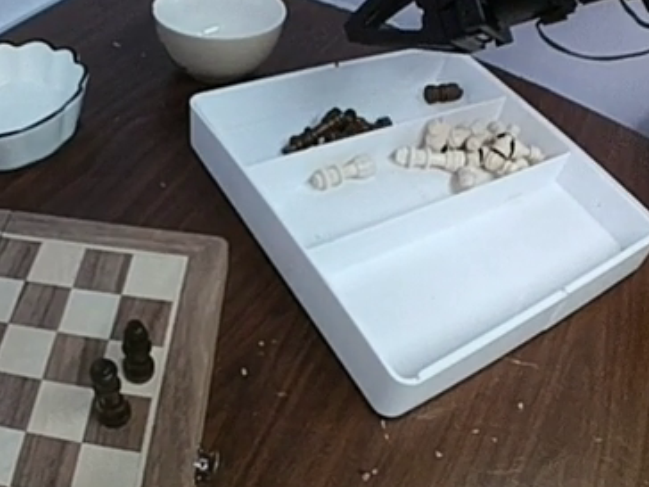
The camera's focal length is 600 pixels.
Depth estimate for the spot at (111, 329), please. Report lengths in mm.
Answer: Somewhere near 308 mm.
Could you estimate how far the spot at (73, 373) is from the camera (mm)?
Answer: Around 286 mm.
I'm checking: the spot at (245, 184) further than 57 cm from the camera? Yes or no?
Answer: No
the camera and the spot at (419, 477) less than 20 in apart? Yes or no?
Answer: Yes
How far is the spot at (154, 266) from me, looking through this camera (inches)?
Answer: The depth is 13.4 in.
